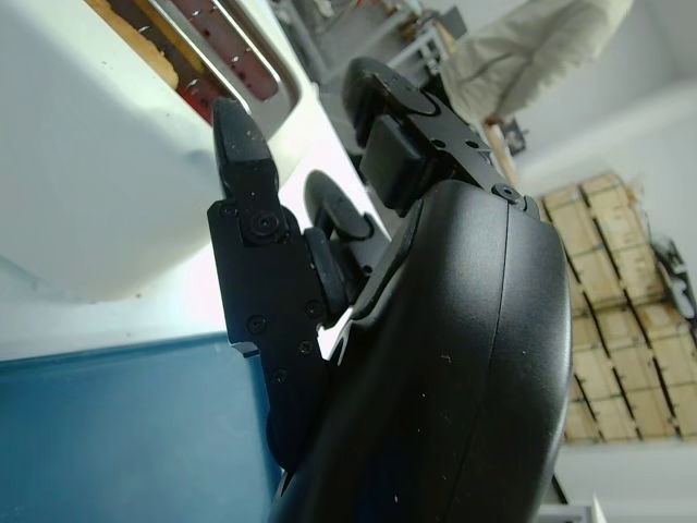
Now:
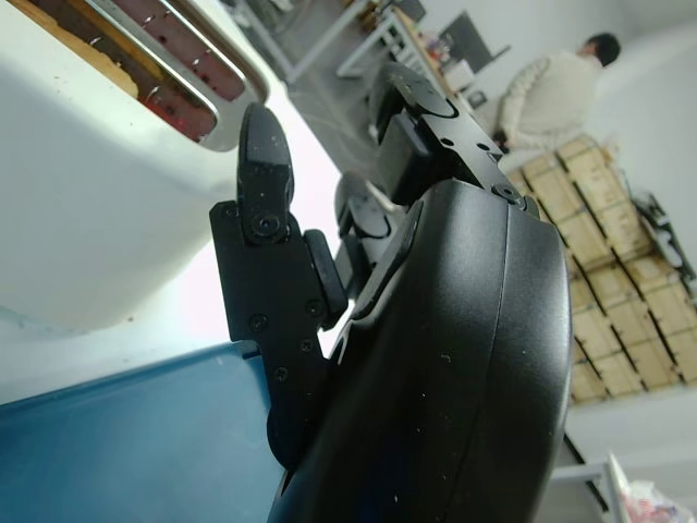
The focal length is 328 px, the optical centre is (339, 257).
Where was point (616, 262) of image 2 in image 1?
[627, 304]
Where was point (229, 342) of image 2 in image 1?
[227, 335]
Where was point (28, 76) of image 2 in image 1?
[78, 57]
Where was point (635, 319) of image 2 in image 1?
[638, 365]
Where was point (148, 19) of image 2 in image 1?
[196, 12]
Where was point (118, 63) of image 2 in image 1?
[162, 52]
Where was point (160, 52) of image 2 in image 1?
[202, 47]
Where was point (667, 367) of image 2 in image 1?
[664, 418]
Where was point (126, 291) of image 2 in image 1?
[139, 268]
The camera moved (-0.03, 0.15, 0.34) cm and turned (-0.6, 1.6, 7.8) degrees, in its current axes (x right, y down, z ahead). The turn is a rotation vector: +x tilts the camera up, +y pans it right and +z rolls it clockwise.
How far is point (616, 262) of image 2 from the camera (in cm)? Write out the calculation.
Same point in image 1: (627, 304)
Lens distortion: small
Corrected for the turn = (627, 304) rotated by (0.6, -1.6, -7.8) degrees = (614, 262)
Shift in x = 614 - 616 = -2 px, too small to triangulate
Depth by eye ≈ 241.0 cm
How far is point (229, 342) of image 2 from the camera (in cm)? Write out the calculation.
Same point in image 1: (227, 335)
Lens distortion: small
Corrected for the turn = (227, 335) rotated by (0.6, -1.6, -7.8) degrees = (229, 347)
Shift in y = 347 - 342 = 5 px, too small to triangulate
Depth by eye ≈ 26.8 cm
